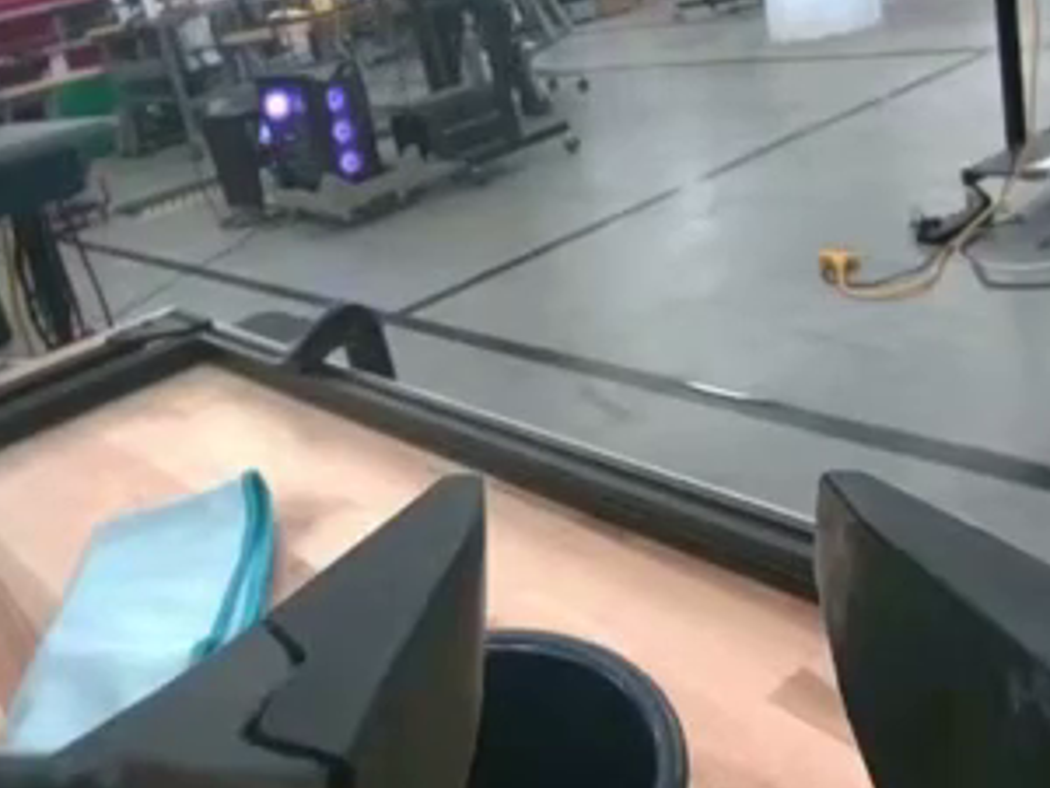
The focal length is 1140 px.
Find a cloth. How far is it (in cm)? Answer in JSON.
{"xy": [176, 562], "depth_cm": 50.7}
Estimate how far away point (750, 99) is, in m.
5.344
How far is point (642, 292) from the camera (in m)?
3.405
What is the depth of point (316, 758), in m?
0.059
